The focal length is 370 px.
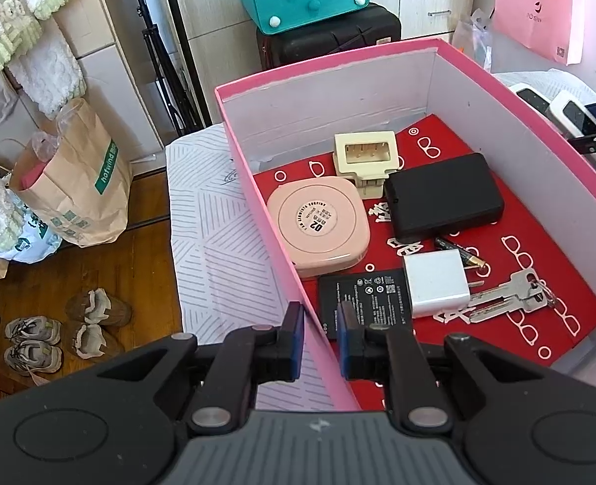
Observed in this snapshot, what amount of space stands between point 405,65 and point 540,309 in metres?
0.23

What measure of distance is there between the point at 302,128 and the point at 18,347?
1.13 meters

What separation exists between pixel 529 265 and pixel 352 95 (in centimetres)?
20.0

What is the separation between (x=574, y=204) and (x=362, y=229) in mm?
159

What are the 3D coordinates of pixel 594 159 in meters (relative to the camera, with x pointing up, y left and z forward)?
(0.077, -0.286, 0.266)

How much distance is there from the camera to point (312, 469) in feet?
0.16

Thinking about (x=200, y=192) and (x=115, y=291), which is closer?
(x=200, y=192)

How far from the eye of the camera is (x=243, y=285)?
0.911 ft

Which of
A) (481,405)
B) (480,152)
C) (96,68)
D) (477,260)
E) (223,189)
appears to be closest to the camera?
(481,405)

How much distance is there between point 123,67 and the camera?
0.93 m

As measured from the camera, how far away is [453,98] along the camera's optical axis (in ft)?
0.96

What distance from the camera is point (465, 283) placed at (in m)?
0.23

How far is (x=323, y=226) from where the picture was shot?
0.863 feet

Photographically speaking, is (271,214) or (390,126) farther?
(390,126)

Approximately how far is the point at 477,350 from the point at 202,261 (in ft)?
0.81

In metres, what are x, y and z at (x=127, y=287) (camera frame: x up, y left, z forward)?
(-0.139, 0.521, 1.041)

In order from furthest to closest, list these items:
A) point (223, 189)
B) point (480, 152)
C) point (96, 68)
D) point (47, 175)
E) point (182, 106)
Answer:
point (182, 106), point (96, 68), point (47, 175), point (223, 189), point (480, 152)

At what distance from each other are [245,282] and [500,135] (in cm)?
23.5

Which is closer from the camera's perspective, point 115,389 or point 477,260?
point 115,389

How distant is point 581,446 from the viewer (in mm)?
41

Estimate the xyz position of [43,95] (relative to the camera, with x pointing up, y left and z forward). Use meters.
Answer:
(0.386, 0.704, 0.773)

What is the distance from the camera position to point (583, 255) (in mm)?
209

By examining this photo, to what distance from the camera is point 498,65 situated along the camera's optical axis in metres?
1.06
